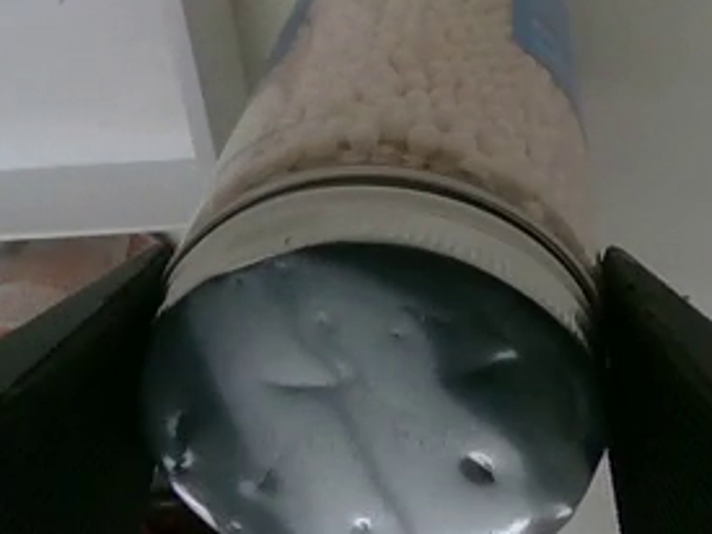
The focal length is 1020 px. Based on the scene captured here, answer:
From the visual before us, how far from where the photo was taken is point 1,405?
9.2 centimetres

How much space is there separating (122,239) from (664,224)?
15.0 centimetres

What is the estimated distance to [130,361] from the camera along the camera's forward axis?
0.416ft

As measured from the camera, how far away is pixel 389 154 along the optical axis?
0.124 metres

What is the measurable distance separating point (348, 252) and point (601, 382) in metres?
0.035

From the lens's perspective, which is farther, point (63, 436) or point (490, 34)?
point (490, 34)

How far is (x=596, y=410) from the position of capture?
117mm

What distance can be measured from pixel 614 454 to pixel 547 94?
5.4 cm

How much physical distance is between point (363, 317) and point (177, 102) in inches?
6.50

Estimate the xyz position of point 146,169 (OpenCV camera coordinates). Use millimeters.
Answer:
(-56, -26, 274)

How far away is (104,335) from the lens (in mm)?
117

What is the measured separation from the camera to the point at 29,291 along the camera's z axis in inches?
10.16

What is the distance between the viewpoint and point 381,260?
109mm

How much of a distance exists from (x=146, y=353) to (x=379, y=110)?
4.2 cm

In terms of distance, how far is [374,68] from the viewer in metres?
0.142

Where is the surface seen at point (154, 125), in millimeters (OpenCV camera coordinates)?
(-53, -37, 268)

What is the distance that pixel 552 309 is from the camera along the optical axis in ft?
0.366

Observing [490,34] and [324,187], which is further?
[490,34]

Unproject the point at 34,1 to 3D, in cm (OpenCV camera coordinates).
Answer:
(-7.9, -6.5, 24.9)

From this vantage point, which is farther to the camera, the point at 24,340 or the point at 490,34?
the point at 490,34

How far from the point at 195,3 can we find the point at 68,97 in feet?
0.206
